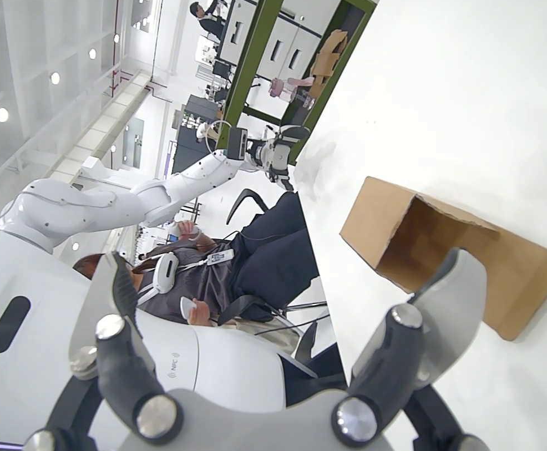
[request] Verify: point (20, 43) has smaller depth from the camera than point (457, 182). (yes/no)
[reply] No
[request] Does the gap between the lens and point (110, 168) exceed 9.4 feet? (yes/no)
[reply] Yes
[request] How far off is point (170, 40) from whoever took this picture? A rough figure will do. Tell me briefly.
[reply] Looks like 19 feet.
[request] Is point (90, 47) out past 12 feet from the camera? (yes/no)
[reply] Yes
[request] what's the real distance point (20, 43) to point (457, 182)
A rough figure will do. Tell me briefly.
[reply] Close to 19 feet.
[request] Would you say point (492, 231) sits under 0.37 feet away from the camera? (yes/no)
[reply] No
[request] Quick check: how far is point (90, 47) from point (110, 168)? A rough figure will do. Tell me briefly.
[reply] I get 8 feet.
